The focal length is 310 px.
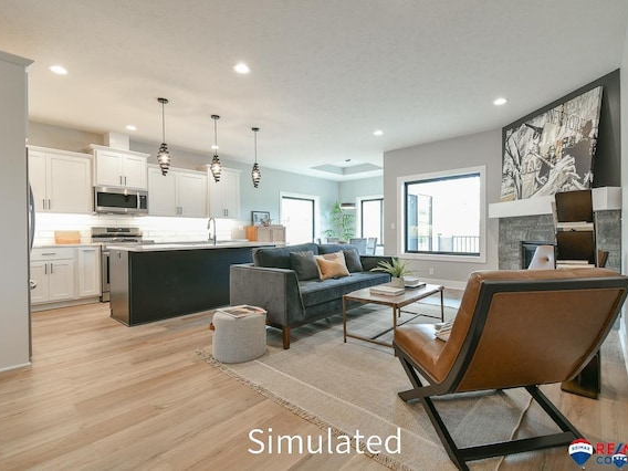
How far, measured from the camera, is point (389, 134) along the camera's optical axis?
5.43 m

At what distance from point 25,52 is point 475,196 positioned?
6.24m

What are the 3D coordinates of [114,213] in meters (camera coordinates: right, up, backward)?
(-3.33, 0.36, -5.37)

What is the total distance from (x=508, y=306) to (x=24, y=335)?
11.3ft

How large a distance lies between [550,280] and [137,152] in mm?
6236

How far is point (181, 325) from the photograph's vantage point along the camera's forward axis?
369 centimetres

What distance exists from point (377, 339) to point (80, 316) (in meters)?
3.79

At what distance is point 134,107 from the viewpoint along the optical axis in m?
4.25

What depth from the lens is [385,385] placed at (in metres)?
2.18

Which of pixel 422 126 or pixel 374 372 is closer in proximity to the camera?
pixel 374 372

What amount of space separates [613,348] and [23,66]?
18.4 ft

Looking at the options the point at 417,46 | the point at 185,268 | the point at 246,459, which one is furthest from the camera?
the point at 185,268

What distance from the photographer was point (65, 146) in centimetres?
510

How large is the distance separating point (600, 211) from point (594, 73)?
1.51 m

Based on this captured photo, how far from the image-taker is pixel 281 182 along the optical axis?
8.23 m

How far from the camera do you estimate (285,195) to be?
27.4 feet

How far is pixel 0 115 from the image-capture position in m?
2.51

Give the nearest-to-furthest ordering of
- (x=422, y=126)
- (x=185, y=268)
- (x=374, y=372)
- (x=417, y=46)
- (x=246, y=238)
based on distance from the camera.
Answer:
1. (x=374, y=372)
2. (x=417, y=46)
3. (x=185, y=268)
4. (x=422, y=126)
5. (x=246, y=238)

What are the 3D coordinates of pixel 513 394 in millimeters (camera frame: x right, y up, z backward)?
(1330, -1056, -2037)

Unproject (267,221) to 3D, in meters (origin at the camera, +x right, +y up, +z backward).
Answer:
(-1.07, 0.32, -7.25)

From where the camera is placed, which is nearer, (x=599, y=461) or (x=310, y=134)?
(x=599, y=461)

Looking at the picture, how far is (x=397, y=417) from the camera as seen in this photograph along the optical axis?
70.7 inches

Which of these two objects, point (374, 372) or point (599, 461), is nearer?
point (599, 461)
